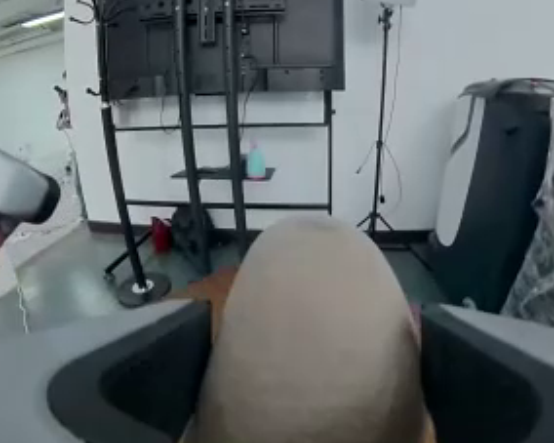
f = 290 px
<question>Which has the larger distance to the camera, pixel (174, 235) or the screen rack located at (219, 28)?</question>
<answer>pixel (174, 235)</answer>
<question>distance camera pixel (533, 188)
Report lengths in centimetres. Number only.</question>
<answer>77</answer>
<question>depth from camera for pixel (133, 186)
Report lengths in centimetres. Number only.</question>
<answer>174</answer>
